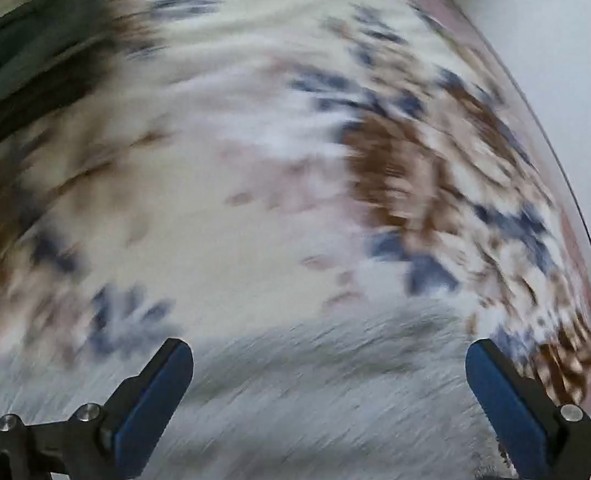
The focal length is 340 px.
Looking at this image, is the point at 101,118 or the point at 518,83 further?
the point at 518,83

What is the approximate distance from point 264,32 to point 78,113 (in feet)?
0.69

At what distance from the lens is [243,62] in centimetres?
29.6

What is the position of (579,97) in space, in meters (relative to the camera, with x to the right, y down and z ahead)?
(0.551, -0.288, 0.433)

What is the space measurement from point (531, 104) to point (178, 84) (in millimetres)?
677

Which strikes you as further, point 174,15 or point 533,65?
point 533,65

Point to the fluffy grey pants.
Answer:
(325, 419)

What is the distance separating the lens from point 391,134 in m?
0.33

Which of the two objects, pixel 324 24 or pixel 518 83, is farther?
pixel 518 83

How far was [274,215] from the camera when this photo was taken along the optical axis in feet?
0.87

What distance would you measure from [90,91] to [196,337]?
241 mm

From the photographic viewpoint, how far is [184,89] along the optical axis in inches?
10.64

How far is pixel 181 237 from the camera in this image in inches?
9.41

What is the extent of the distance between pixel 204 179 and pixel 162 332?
4.76 inches

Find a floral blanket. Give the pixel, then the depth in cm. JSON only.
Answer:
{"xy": [243, 173], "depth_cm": 26.7}

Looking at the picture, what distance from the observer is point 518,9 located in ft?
1.56

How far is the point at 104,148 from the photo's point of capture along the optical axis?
9.32 inches

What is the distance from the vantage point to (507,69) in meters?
0.56

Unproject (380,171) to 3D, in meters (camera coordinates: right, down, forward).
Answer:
(0.081, -0.067, 0.309)
